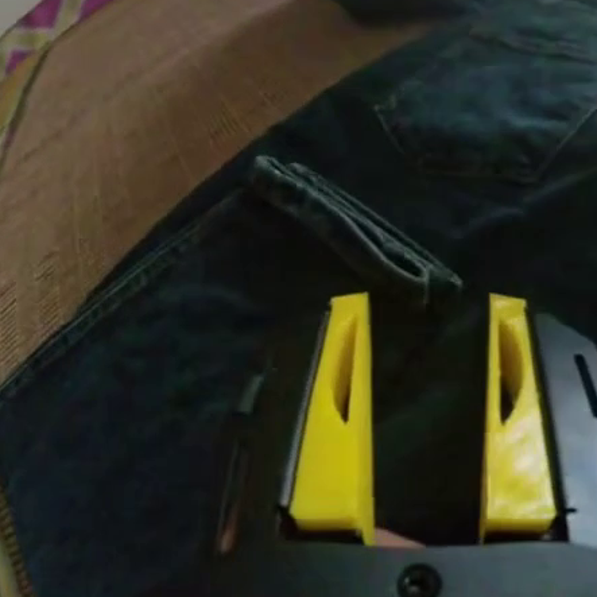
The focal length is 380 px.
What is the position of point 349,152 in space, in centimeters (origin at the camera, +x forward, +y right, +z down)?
(31.6, 3.9, -12.6)

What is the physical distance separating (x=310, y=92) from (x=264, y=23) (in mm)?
302

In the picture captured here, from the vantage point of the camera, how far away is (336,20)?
50.8 cm

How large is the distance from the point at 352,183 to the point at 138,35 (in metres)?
0.903

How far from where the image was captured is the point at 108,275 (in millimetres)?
368

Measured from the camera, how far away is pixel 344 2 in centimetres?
51.4

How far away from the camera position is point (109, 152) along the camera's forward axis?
51.6cm

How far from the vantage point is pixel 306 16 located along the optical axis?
0.549 m

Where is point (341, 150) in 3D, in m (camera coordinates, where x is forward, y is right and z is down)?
(0.321, 0.033, -0.130)

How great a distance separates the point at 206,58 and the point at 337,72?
27.9cm

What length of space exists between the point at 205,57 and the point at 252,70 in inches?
6.00

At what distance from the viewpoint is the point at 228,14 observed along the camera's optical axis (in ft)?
2.220

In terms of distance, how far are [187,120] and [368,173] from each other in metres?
0.303

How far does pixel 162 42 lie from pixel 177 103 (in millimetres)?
349

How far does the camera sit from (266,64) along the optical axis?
493mm

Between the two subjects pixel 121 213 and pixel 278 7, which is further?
pixel 278 7

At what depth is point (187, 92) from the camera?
52.5 centimetres

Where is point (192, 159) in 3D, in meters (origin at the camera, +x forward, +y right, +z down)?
(0.426, -0.129, -0.153)

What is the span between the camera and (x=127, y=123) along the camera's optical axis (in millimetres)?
546
